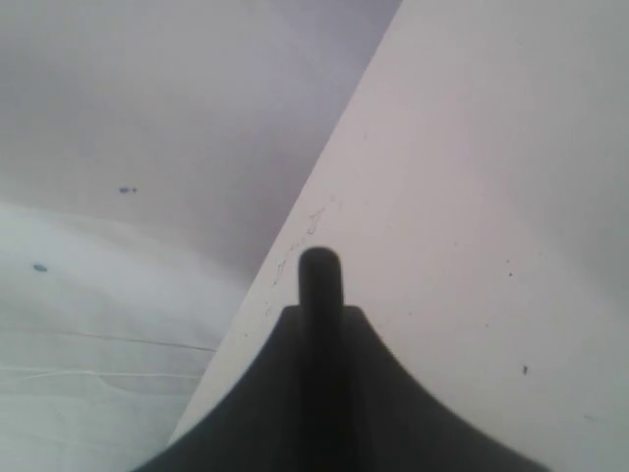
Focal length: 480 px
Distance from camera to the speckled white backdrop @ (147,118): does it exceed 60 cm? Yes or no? no
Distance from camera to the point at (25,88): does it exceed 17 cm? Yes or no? yes
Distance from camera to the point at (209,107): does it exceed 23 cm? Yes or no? yes
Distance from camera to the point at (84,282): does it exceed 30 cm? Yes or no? yes
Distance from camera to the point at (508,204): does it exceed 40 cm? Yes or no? no
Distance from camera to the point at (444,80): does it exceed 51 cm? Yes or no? no
